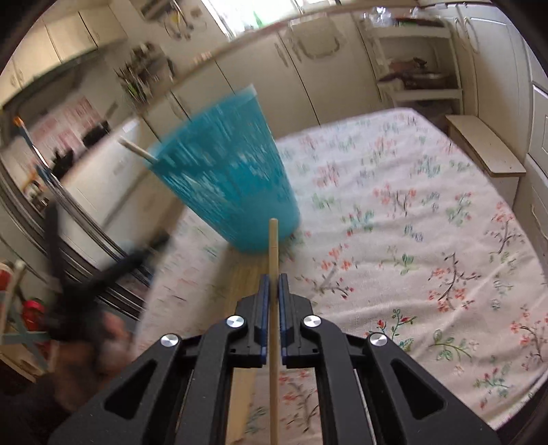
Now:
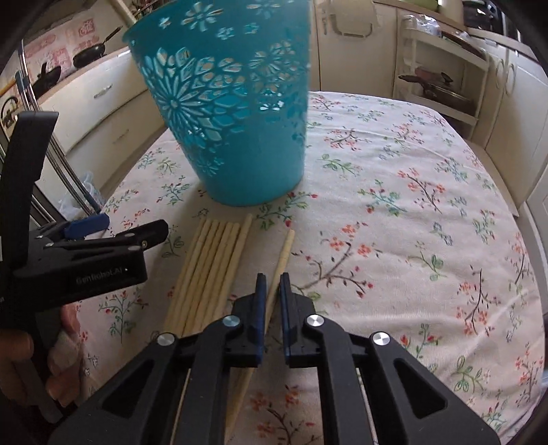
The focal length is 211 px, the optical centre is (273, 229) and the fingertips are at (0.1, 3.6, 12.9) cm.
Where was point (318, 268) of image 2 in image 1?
[314, 285]
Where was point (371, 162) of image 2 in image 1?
[350, 190]
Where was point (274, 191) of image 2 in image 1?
[278, 239]
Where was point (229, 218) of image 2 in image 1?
[251, 265]
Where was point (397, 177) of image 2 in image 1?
[371, 197]
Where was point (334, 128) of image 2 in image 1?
[319, 167]
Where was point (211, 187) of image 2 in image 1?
[237, 245]
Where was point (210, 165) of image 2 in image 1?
[230, 234]
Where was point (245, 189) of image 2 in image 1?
[257, 243]
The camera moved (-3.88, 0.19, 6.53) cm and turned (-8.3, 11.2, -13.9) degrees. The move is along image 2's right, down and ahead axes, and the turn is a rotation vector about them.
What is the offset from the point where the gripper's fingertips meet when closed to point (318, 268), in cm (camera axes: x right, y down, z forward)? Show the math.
Match in image 1: (314, 285)
Lens distortion: small
Corrected for the turn = (314, 285) rotated by (8.3, -11.2, 13.9) degrees = (262, 256)
Parallax in x = 262 − 318 = -56 px
Pixels from centre = 262 − 273 = -11 px
Depth = (focal length × move right − pixels from centre × move ahead) ÷ parallax = (211 × (-3.88) − (-11) × 6.53) ÷ (-56) = (-818.68 − (-71.83)) ÷ (-56) = -746.85 ÷ (-56) = 13.3 cm
Right of the camera = (x − centre x) × depth ÷ focal length = (318 − 273) × 13.3 ÷ 211 = 2.8 cm
Down from the camera = (y − centre y) × depth ÷ focal length = (268 − 229) × 13.3 ÷ 211 = 2.5 cm
From the fingertips = (right, down, depth) − fingertips = (2.8, 2.5, 13.3) − (0.1, 3.6, 12.9) = (2.7, -1.1, 0.4) cm
Between the fingers? maybe
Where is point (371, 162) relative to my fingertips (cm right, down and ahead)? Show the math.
Match in image 1: (350, 190)
Lens distortion: too large to triangulate
Depth by eye ≈ 18.9 cm
Right of the camera ≈ 9.9 cm
Down from the camera ≈ -6.8 cm
From the fingertips = (right, down, depth) − fingertips = (9.9, -6.8, 18.9) − (0.1, 3.6, 12.9) = (9.8, -10.4, 6.0) cm
Between the fingers? no
